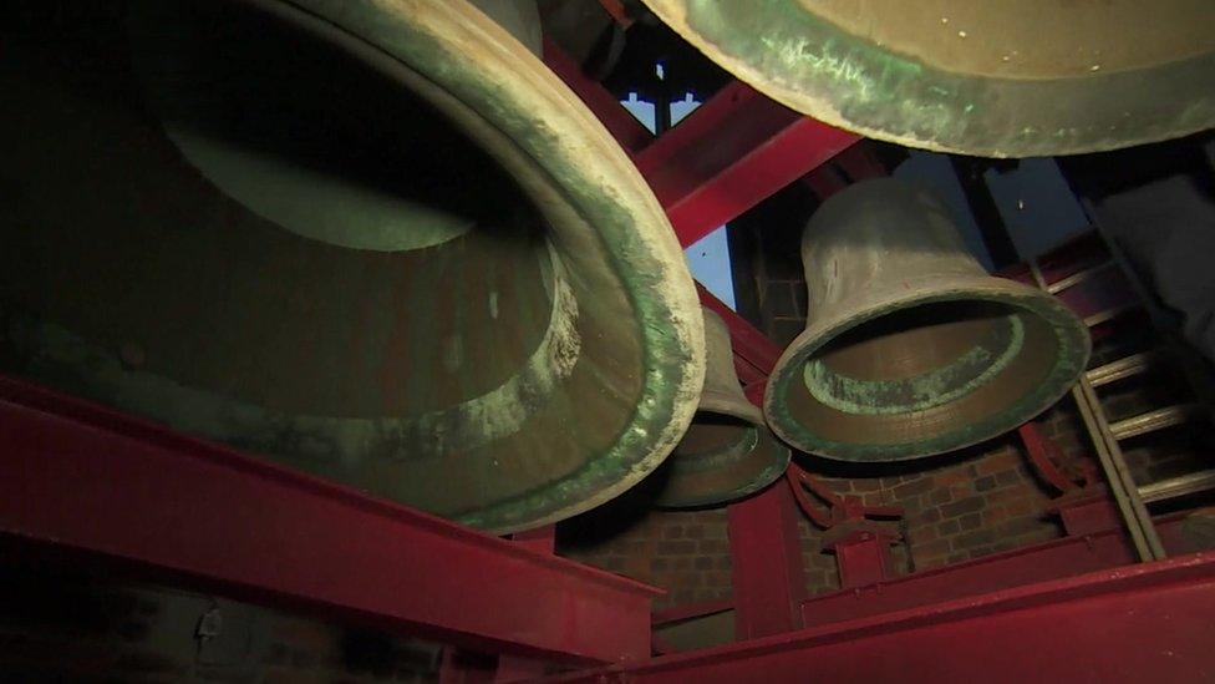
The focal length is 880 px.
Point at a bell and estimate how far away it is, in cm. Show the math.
Location: (913, 335)
Endpoints: (808, 310), (1077, 375)
Size in the image = √((1077 − 808)² + (375 − 310)²) = 277 px
Real size ≈ 75.4 cm
Depth = focal length × real size / size in the image = 880 × 75.4 / 277 = 239.5 cm
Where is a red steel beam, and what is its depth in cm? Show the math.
Location: (985, 573)
Endpoints: (802, 614), (1179, 532)
Size in the image = √((1179 − 802)² + (614 − 532)²) = 386 px
Real size ≈ 131.9 cm
Depth = focal length × real size / size in the image = 880 × 131.9 / 386 = 300.7 cm
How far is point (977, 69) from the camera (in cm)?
120.9
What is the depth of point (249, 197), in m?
1.75
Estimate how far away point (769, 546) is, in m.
3.21
